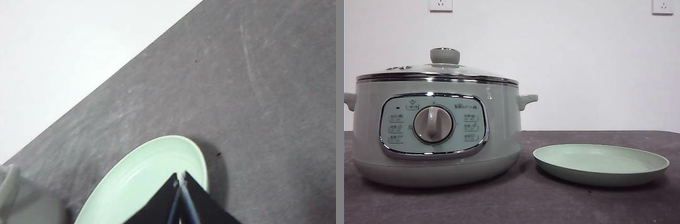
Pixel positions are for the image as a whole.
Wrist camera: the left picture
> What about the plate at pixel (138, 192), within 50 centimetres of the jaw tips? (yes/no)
Yes.
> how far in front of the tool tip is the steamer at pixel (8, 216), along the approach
5.5 inches.
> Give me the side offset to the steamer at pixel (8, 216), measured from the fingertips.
Left 7.4 inches.
